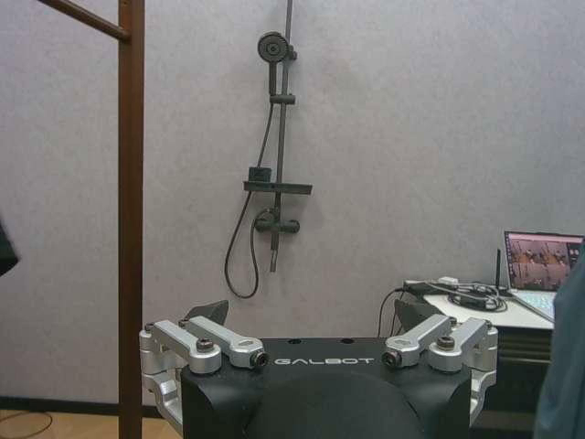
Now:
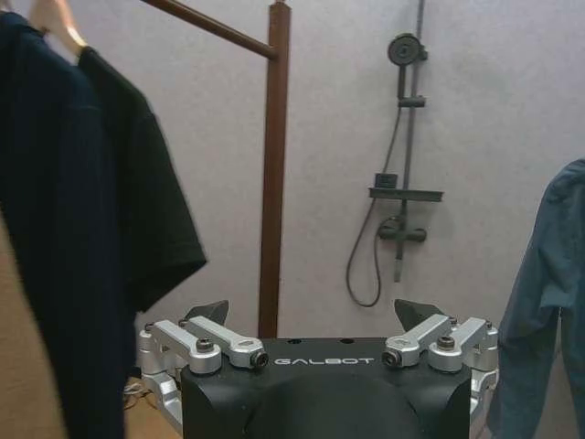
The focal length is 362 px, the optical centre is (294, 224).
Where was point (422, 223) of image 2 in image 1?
[295, 215]
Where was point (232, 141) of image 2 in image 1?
[96, 129]
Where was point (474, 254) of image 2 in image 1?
[341, 242]
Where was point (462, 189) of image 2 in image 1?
[329, 183]
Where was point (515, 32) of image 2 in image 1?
[370, 43]
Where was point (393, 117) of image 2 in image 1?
[266, 112]
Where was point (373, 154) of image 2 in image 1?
[248, 147]
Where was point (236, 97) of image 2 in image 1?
[99, 80]
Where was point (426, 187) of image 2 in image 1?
[297, 181]
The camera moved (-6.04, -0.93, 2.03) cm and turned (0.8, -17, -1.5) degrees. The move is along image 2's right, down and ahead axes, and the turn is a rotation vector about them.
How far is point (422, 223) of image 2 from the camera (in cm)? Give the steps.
Match in image 1: (295, 215)
Lens distortion: small
Without the rotation = (295, 215) rotated by (-0.8, 17, 1.5) degrees = (406, 221)
Parallax in x = 406 - 422 = -16 px
Pixels from centre = 406 - 294 = 112 px
Depth = (focal length * move right - pixels from centre * move ahead) / parallax = (362 * (-6.04) - 112 * 2.03) / (-16) = (-2186.48 - 227.36) / (-16) = -2413.84 / (-16) = 150.9 cm
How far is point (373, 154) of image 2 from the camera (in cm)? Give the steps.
Match in image 1: (248, 147)
Lens distortion: small
Without the rotation = (248, 147) rotated by (-0.8, 17, 1.5) degrees = (358, 152)
Parallax in x = 358 - 373 = -15 px
Pixels from centre = 358 - 294 = 64 px
Depth = (focal length * move right - pixels from centre * move ahead) / parallax = (362 * (-6.04) - 64 * 2.03) / (-15) = (-2186.48 - 129.92) / (-15) = -2316.4 / (-15) = 154.4 cm
